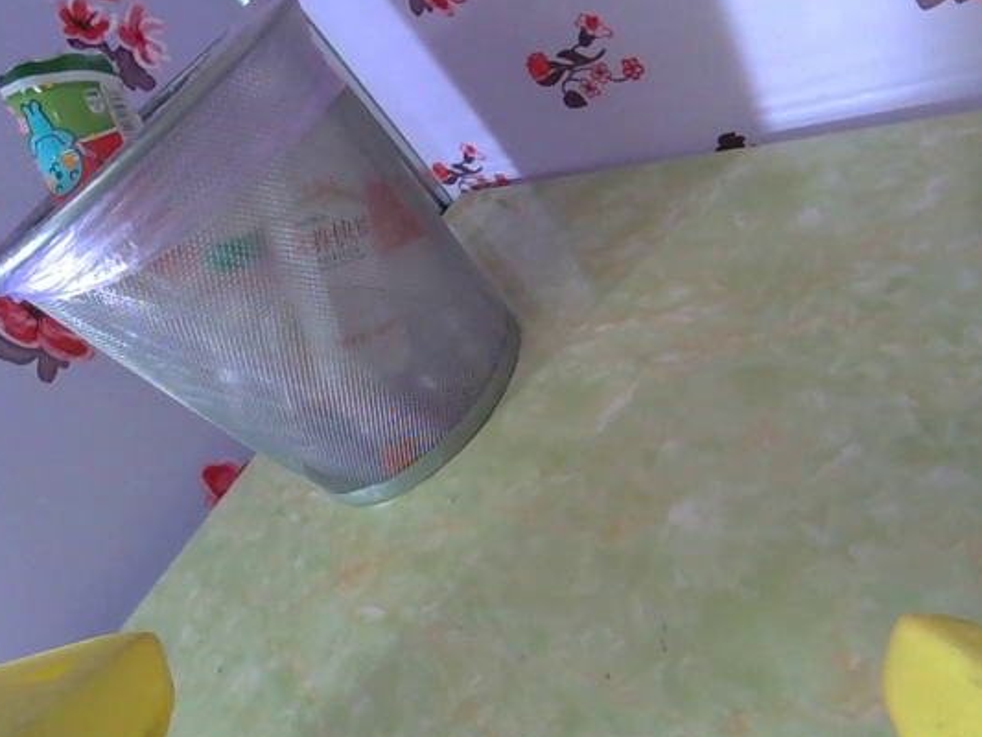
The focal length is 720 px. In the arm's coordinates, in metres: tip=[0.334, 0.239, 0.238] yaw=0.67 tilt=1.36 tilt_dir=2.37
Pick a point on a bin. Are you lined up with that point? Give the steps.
Bin: pixel (269, 288)
Spot straight below the gripper: below the picture
Gap right in the picture ≈ -0.184 m
Gap up in the picture ≈ 0.299 m
Picture right, in the arm's axes = (cos(yaw), sin(yaw)) = (cos(0.67), sin(0.67)) = (0.784, 0.621)
Picture up, in the arm's axes = (-sin(yaw), cos(yaw)) = (-0.621, 0.784)
Move = gap right × picture right + gap up × picture up = -0.184 × (0.784, 0.621) + 0.299 × (-0.621, 0.784) = (-0.330, 0.120) m
Goal = tip + move = (0.334, 0.239) + (-0.330, 0.120) = (0.004, 0.359) m
Distance to move = √((-0.330)² + 0.120²) = 0.351 m
Lined up (within 0.02 m)? 0.351 ≥ 0.02, so no
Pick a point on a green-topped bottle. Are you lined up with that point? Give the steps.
Green-topped bottle: pixel (67, 111)
Spot straight below the gripper: below the picture
Gap right in the picture ≈ -0.236 m
Gap up in the picture ≈ 0.362 m
Picture right, in the arm's axes = (cos(yaw), sin(yaw)) = (cos(0.67), sin(0.67)) = (0.784, 0.621)
Picture up, in the arm's axes = (-sin(yaw), cos(yaw)) = (-0.621, 0.784)
Move = gap right × picture right + gap up × picture up = -0.236 × (0.784, 0.621) + 0.362 × (-0.621, 0.784) = (-0.410, 0.137) m
Goal = tip + move = (0.334, 0.239) + (-0.410, 0.137) = (-0.076, 0.376) m
Distance to move = √((-0.410)² + 0.137²) = 0.432 m
Lined up (within 0.02 m)? 0.432 ≥ 0.02, so no
